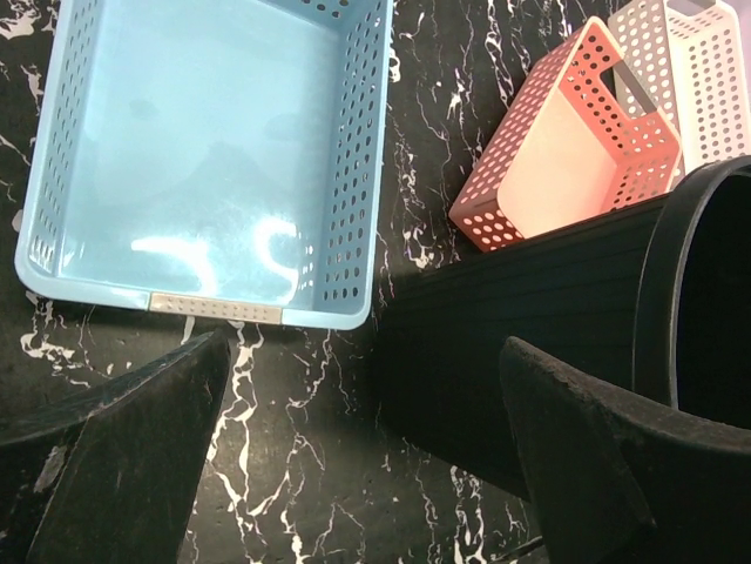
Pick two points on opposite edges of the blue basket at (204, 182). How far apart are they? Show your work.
Real size: about 21.0 cm
Edges: (38, 138), (379, 165)
Size in the image = sqrt((379 - 38)^2 + (165 - 138)^2) = 342 px
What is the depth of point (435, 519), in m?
0.44
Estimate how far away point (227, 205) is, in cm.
36.6
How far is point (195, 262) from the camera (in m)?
0.35
